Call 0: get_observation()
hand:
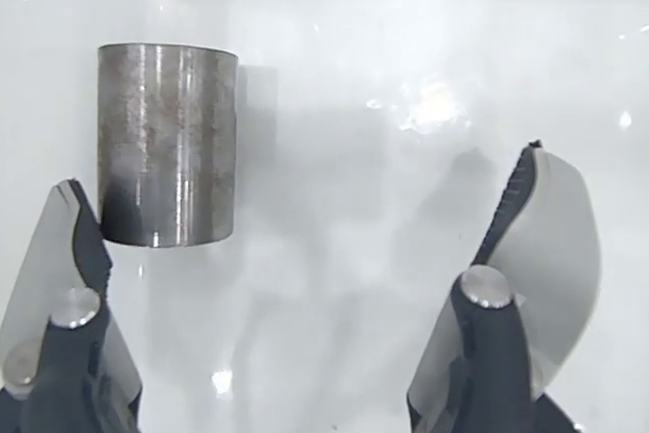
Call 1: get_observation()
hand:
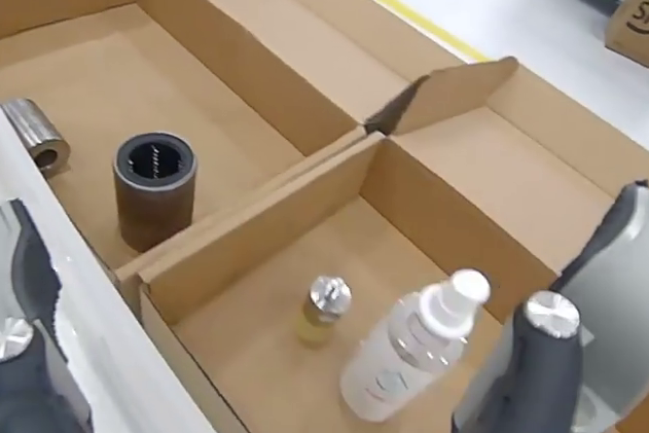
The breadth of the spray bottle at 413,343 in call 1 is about 4 cm.
